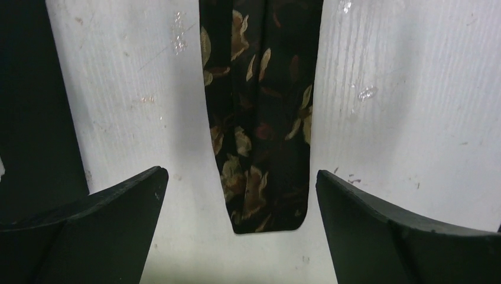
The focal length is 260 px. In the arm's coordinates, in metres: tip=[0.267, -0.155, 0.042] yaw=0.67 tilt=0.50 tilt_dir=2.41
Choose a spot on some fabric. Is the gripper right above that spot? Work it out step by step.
Fabric: at (258, 32)
Spot straight below the gripper: (244, 160)
Gap right in the image: about 0.007 m
Gap up in the image: about 0.077 m
Image right, in the arm's axes = (cos(yaw), sin(yaw)) = (cos(0.67), sin(0.67)) = (0.784, 0.621)
Image up, in the arm's axes = (-sin(yaw), cos(yaw)) = (-0.621, 0.784)
Move = gap right * image right + gap up * image up = 0.007 * (0.784, 0.621) + 0.077 * (-0.621, 0.784) = (-0.042, 0.065) m
Target = tip + move = (0.267, -0.155) + (-0.042, 0.065) = (0.225, -0.090) m
Distance to move = sqrt((-0.042)^2 + 0.065^2) = 0.077 m
Lined up (within 0.02 m)? 0.077 >= 0.02, so no
